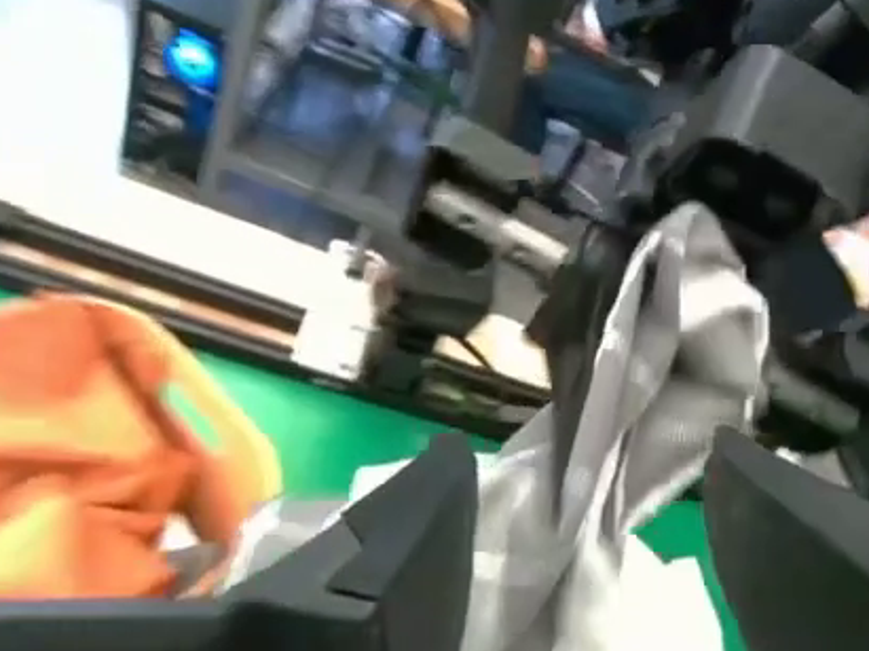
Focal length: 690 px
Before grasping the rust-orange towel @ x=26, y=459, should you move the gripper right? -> No
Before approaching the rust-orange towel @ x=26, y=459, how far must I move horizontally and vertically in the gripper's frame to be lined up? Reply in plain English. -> Move the gripper 0.251 m to the left and 0.107 m down.
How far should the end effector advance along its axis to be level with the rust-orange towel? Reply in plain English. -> Close to 0.191 m.
